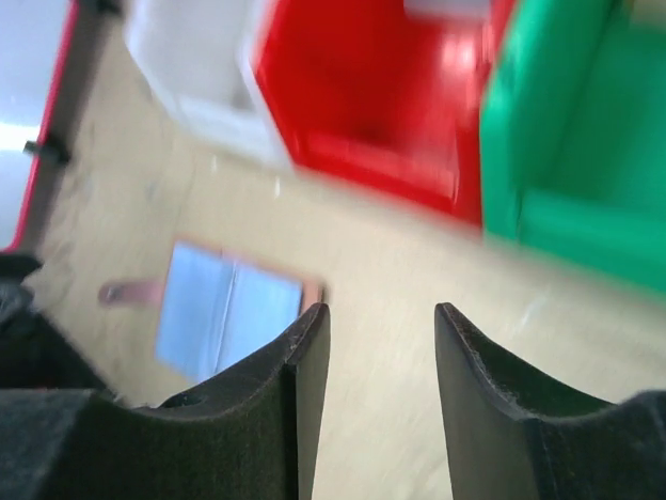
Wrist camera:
- Quick one: lateral offset from the jaws to the green bin seen at (655, 134)?
- Right: 11.6 centimetres
- What's the forward offset of the red bin seen at (373, 72) from the fingertips along the tool axis?
- 16.7 centimetres
- what's the forward distance to the green bin seen at (655, 134) from the fingertips along the approach axis
- 8.3 centimetres
